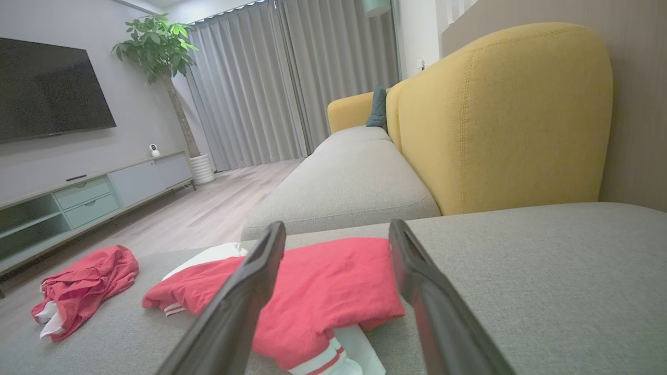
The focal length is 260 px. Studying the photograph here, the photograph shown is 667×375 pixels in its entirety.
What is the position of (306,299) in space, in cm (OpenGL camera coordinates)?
(-2.7, -8.9, -24.8)

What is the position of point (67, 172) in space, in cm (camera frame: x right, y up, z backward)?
(-228.0, 30.7, -210.2)

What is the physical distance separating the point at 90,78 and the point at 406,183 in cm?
312.3

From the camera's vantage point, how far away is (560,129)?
476 mm

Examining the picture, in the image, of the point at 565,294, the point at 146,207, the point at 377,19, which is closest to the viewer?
the point at 565,294

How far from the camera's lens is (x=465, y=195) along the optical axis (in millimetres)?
576

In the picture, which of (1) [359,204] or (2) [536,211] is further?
(1) [359,204]

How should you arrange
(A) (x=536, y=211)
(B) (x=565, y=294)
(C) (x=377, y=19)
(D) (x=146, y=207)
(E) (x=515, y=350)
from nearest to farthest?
(E) (x=515, y=350) → (B) (x=565, y=294) → (A) (x=536, y=211) → (D) (x=146, y=207) → (C) (x=377, y=19)

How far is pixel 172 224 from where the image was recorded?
80.04 inches

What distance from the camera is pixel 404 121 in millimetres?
1303

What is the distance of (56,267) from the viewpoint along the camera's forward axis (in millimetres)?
1662

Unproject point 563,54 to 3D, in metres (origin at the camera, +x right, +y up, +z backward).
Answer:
(0.414, 0.277, -0.440)

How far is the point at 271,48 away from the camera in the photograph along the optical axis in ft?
11.397

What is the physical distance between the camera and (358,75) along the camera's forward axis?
3.460m

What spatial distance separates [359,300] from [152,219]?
2.639m

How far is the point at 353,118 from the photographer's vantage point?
2.777 metres

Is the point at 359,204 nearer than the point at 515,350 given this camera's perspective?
No

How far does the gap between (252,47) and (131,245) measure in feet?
10.029

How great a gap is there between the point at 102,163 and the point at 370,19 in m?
3.441

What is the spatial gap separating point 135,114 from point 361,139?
2714mm

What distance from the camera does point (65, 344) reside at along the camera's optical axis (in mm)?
328

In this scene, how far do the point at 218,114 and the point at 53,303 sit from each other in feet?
13.300

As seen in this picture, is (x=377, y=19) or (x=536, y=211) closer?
(x=536, y=211)
